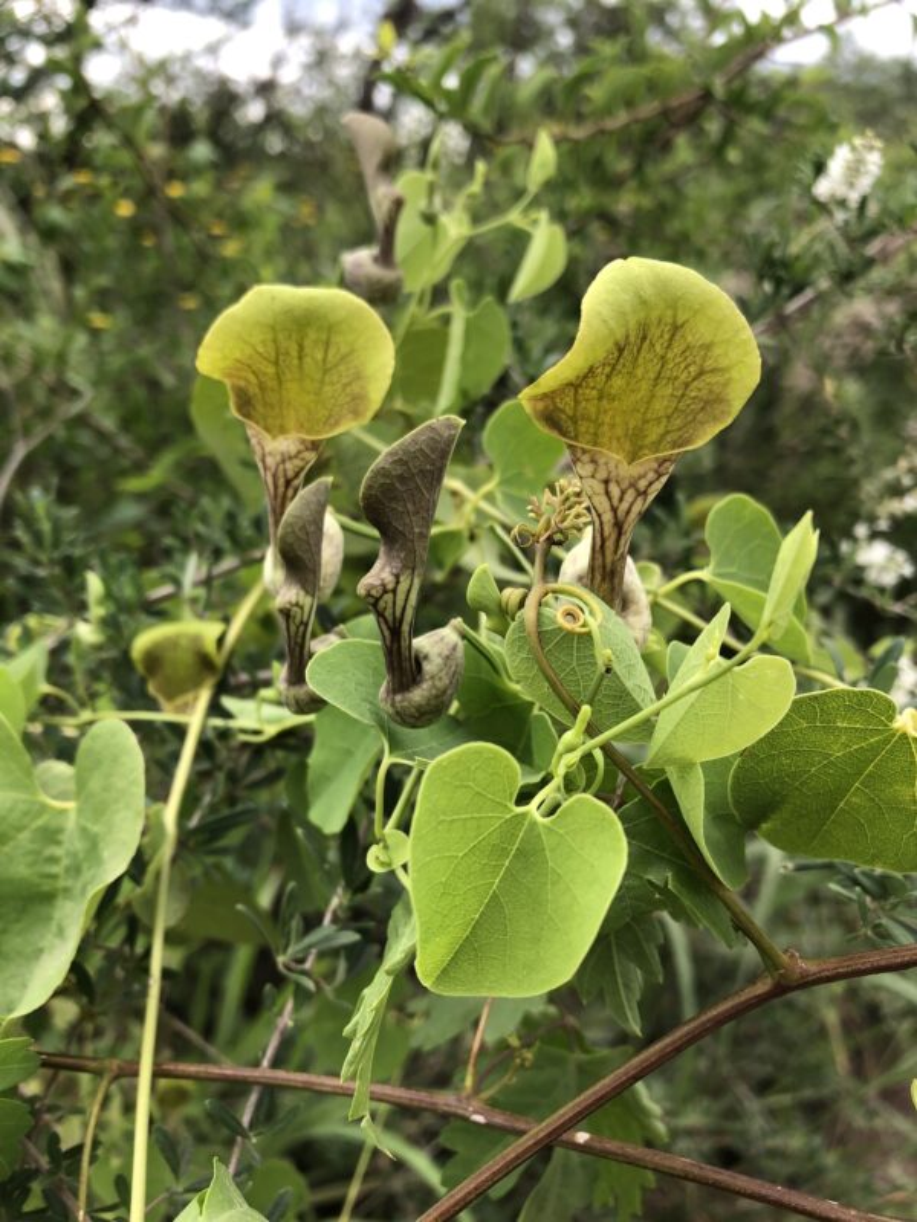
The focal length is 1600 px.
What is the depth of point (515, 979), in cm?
22.4
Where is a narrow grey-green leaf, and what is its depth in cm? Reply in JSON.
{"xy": [375, 1013], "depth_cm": 23.3}
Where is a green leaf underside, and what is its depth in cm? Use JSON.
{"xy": [505, 877], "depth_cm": 22.6}
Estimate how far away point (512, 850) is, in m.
0.23
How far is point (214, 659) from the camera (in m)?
0.35
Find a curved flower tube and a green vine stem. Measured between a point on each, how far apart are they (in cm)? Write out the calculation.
Curved flower tube: at (642, 393), depth ~ 24.3 cm
Green vine stem: at (645, 792), depth ~ 24.1 cm
Offset in the image plane ~ 6.0 cm
Depth offset = 24.3 - 24.1 = 0.2 cm
Straight-line distance = sqrt(offset in the image plane**2 + depth offset**2) = sqrt(6.0**2 + 0.2**2) = 6.0 cm
